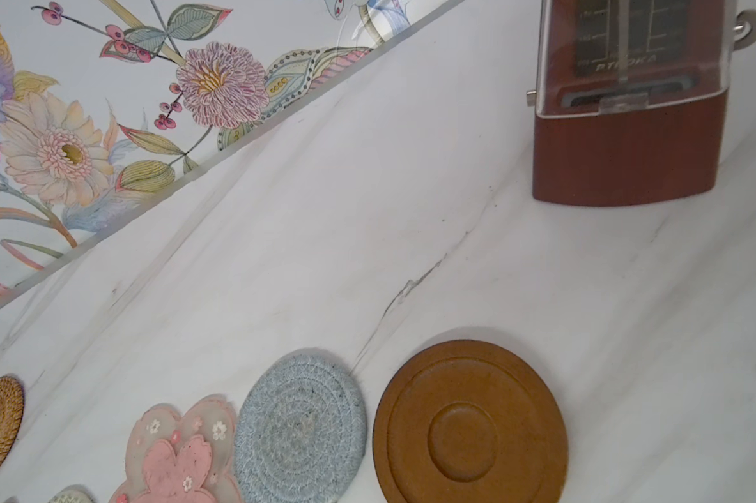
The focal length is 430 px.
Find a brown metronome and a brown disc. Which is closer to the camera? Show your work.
Brown metronome: at (638, 3), depth ~ 17.4 cm
Brown disc: at (468, 431), depth ~ 24.3 cm
Depths: 17.4 < 24.3
Closer to the camera: brown metronome
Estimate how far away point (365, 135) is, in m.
0.364
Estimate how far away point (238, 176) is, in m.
0.424
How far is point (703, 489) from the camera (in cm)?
19.5
